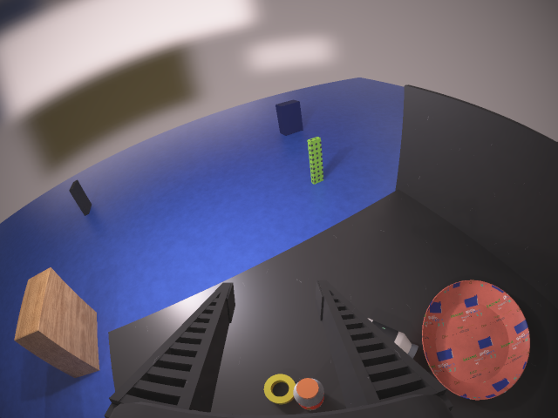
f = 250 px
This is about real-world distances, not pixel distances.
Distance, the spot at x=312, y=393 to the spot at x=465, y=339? 13.3 in
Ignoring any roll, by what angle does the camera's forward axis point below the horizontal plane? 38°
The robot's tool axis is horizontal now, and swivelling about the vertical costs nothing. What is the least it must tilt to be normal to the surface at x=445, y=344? 90°
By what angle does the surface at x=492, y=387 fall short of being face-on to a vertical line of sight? 34°
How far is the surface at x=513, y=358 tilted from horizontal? 31°
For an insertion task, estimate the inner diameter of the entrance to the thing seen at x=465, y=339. 10.3 in
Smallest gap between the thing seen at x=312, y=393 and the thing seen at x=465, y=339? 7.4 in
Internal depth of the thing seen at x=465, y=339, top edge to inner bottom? 1.2 in
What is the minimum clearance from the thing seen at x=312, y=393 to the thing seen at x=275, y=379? 0.2 in
